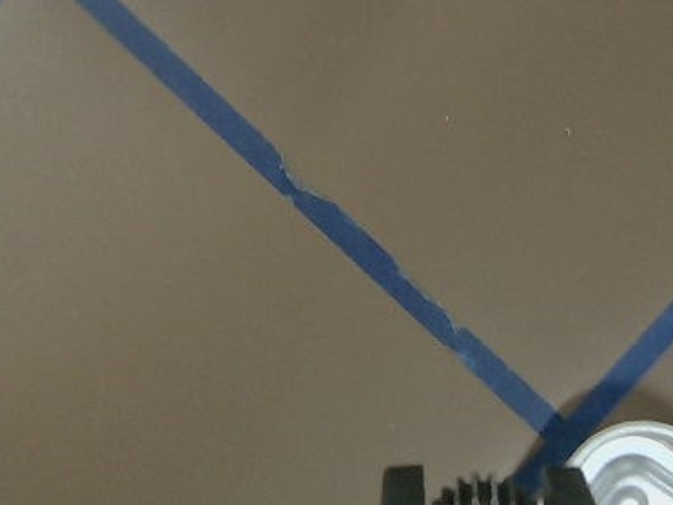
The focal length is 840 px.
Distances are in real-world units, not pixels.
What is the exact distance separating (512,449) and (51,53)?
0.661 ft

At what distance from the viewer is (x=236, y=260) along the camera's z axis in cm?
28.6

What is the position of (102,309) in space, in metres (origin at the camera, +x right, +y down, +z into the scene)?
(-0.077, 0.019, 0.291)

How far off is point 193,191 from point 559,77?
0.417 ft

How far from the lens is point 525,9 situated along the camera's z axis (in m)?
0.27

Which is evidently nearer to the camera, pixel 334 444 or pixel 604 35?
pixel 604 35

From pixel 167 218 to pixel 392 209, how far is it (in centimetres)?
7.5

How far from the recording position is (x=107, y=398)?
0.29 m

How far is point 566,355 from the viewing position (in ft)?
0.92

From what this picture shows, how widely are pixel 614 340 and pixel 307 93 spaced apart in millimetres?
132

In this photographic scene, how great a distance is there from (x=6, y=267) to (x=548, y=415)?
18.8cm

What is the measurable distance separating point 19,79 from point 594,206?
194 millimetres

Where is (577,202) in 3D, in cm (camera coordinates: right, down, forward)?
(8.0, -1.7, 27.5)

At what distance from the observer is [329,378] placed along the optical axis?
288mm

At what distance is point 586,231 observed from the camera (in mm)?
276

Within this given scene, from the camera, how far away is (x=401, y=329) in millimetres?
284

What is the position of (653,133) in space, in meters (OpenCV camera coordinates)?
(0.105, -0.039, 0.271)

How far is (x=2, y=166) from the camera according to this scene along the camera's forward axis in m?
0.29

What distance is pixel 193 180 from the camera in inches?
11.19
